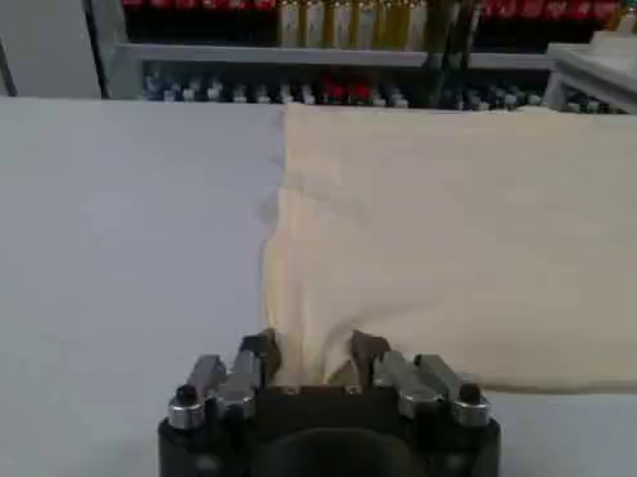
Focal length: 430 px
(1) For this image, is the spot at (x=155, y=359) less than 20 inches away from the camera? (Y/N)
Solution: Y.
(2) I want to know how far the spot at (x=317, y=49) is from the spot at (x=360, y=52).
Solution: ~4.8 inches.
(3) Determine the distance from the spot at (x=24, y=254) to the spot at (x=187, y=271).
Solution: ~4.3 inches.
